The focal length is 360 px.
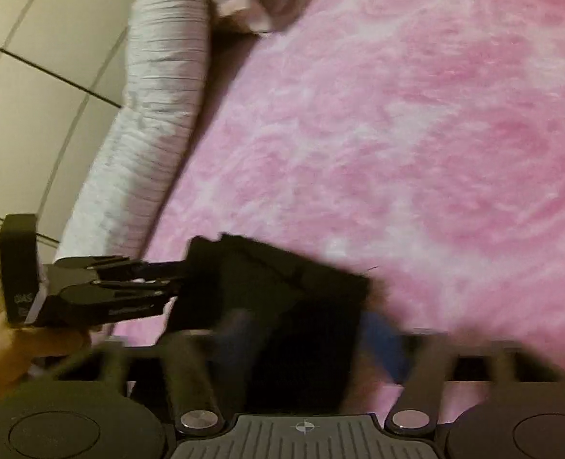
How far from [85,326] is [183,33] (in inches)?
18.57

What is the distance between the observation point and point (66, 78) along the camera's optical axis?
1372mm

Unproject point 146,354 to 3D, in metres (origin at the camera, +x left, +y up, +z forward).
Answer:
(0.033, -0.030, 0.080)

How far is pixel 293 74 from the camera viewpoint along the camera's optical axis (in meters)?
0.401

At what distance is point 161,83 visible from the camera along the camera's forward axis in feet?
1.735

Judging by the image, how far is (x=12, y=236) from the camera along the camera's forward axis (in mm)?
193

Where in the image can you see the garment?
(277, 281)

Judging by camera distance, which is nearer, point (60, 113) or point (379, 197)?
point (379, 197)

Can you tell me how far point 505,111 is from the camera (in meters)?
0.179

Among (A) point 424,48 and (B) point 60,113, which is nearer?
(A) point 424,48

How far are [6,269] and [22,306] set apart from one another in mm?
33

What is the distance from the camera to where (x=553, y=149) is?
0.149 metres

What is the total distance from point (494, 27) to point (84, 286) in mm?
367

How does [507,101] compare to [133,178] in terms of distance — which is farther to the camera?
[133,178]

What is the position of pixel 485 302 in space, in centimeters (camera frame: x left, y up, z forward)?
(-10.2, -3.6, 15.9)

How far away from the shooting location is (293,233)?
309 millimetres

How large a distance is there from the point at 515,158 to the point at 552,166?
0.024 metres

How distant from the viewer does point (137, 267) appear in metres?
0.312
